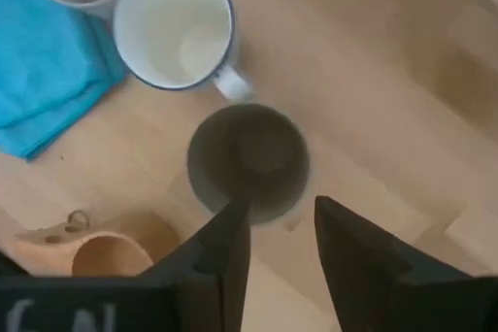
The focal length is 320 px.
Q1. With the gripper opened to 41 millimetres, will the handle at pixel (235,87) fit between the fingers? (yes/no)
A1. yes

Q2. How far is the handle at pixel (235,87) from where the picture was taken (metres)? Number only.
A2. 0.215

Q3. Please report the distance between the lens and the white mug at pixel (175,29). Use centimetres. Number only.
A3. 21.1

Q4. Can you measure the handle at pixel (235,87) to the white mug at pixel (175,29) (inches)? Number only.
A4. 2.2

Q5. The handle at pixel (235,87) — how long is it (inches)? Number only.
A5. 1.2

